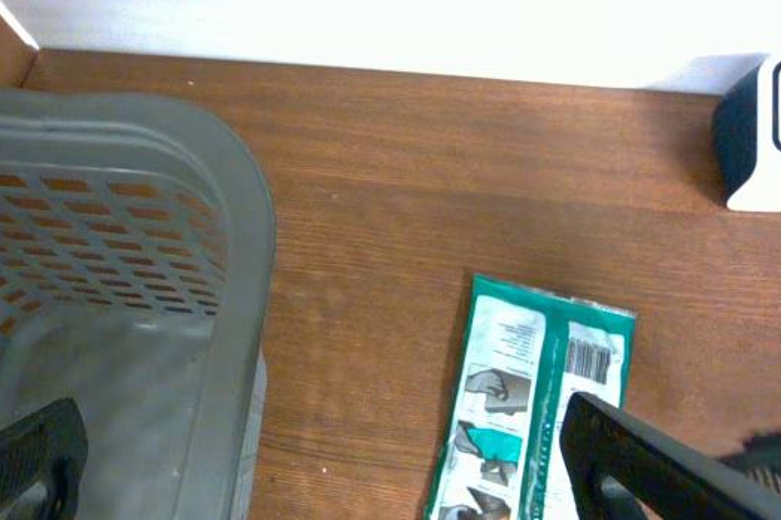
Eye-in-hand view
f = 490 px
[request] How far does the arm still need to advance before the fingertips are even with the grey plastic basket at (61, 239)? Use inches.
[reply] 8.6 in in the pointing direction.
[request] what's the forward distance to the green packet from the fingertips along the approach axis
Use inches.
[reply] 10.6 in from the fingertips.
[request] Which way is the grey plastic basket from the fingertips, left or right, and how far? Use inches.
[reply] It's 6.9 in to the left.
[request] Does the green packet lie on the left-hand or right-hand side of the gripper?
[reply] Going by the photo, right.
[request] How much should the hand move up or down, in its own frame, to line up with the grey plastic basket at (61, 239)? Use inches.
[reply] Go 2.3 in down.
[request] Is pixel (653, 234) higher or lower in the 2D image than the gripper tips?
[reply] In the 2D image, pixel (653, 234) appears higher than the gripper tips.
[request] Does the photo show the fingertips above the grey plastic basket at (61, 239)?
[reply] No.
